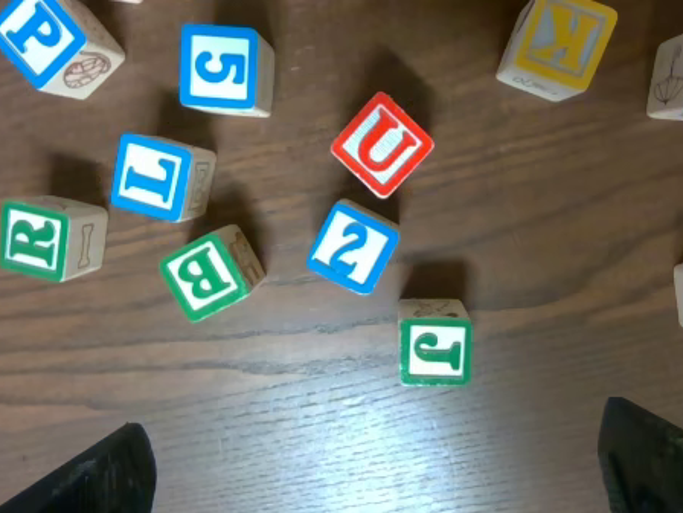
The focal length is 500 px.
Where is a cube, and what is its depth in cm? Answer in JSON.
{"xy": [563, 29], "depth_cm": 18.0}
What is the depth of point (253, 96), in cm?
19.1
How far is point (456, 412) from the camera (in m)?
0.247
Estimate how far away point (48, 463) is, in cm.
26.5
